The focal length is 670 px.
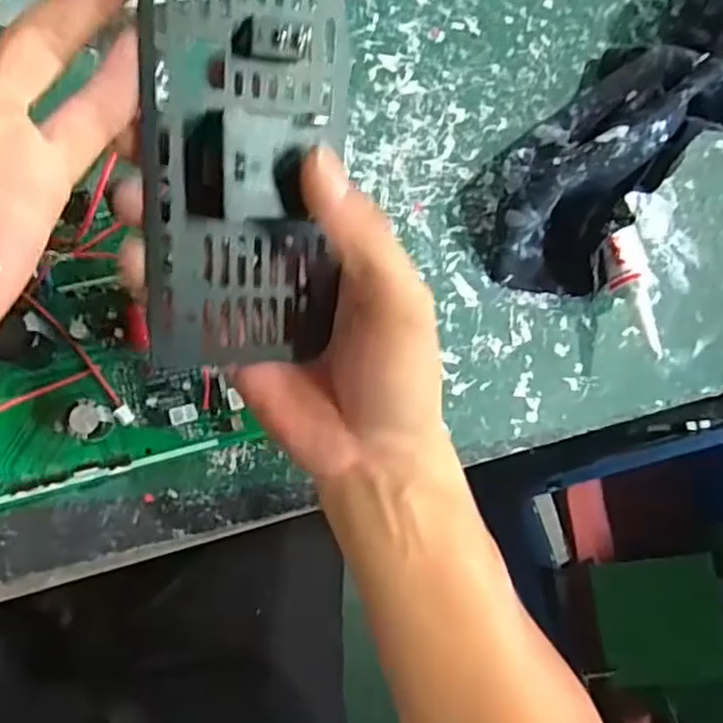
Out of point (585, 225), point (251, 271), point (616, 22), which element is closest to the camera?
point (251, 271)

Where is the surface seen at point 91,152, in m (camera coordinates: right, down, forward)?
(-0.084, -0.065, 0.207)

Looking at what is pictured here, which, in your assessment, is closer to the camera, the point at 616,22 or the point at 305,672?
the point at 616,22

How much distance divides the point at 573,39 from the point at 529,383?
7.88 inches

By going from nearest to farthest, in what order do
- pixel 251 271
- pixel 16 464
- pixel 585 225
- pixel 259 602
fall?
pixel 251 271
pixel 16 464
pixel 585 225
pixel 259 602

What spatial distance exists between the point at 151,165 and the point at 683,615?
35.23 inches

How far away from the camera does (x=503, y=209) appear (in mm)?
351

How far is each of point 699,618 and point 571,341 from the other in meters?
0.663

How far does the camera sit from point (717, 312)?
396 mm

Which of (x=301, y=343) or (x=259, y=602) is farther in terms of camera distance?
(x=259, y=602)

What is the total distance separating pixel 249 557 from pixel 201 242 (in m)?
0.330

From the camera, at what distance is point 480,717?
294 mm

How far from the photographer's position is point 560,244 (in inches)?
14.60

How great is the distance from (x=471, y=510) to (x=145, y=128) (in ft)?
0.637

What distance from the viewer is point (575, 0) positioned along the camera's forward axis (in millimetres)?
399

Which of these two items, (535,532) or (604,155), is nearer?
(604,155)

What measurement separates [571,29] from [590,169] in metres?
0.117

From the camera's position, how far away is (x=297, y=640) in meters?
0.485

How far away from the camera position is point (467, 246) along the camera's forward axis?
0.370 meters

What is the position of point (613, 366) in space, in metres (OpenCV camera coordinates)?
(0.139, 0.003, 0.379)

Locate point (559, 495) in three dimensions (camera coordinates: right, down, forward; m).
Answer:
(0.287, 0.196, 0.986)

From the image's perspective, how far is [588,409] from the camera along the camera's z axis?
0.374 metres

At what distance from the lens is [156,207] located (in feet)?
0.735
